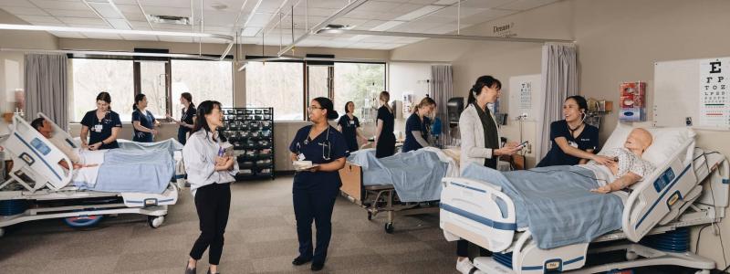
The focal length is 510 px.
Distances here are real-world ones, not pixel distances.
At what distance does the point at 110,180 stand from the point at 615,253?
4969 millimetres

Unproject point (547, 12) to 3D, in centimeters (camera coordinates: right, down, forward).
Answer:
(217, -148, 607)

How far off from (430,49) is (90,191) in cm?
569

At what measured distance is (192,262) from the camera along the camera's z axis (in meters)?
3.70

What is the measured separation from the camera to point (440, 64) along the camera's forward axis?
315 inches

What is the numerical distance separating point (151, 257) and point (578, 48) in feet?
15.8

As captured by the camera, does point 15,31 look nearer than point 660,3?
No

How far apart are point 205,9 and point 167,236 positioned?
2821 millimetres

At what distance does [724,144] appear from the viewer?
163 inches

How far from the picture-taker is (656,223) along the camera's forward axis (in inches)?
139

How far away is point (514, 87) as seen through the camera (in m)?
6.65

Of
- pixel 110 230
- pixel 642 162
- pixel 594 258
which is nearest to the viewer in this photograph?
pixel 642 162

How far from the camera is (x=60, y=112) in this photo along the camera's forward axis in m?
6.81

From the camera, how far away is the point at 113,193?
5352mm

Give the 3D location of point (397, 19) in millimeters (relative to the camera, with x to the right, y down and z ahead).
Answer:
(450, -1628, 7074)

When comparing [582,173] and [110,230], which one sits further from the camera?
[110,230]

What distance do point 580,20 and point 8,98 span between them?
7.05 metres

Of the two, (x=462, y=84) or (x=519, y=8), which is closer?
(x=519, y=8)

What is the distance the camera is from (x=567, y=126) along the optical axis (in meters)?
4.37

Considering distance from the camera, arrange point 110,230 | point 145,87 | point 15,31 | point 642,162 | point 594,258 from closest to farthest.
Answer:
point 642,162 → point 594,258 → point 110,230 → point 15,31 → point 145,87

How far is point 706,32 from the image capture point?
13.8ft

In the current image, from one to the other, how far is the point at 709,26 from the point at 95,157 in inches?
232

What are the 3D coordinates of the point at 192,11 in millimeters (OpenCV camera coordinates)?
(-2171, -1583, 6430)
